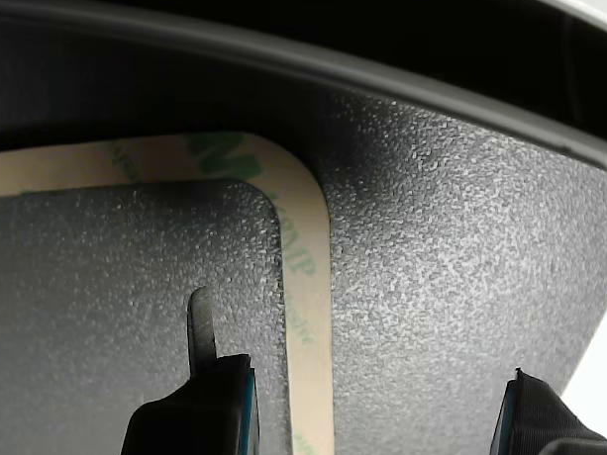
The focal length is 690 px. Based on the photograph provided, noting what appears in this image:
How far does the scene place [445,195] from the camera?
15.4cm

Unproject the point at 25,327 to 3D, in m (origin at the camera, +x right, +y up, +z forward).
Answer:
(-0.073, -0.026, 0.164)

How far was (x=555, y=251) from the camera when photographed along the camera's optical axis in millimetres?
162

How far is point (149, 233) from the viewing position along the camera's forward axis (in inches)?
6.09

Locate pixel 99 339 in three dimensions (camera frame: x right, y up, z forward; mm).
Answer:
(-52, -28, 166)

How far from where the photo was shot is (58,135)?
0.143 meters

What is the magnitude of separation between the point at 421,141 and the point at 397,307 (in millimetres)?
42

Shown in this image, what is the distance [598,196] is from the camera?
0.513ft

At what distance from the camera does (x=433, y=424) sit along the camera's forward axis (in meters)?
0.181

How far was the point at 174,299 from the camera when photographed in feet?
0.531

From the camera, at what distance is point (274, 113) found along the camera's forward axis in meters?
0.145

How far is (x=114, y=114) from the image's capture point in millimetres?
143

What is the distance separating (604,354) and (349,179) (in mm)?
93

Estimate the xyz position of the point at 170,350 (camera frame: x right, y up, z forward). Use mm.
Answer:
(-34, -31, 168)

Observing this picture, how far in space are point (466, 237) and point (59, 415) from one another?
0.395 feet

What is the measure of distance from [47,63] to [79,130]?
0.018m

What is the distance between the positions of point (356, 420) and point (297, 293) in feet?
0.148

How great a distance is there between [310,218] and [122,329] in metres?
0.056
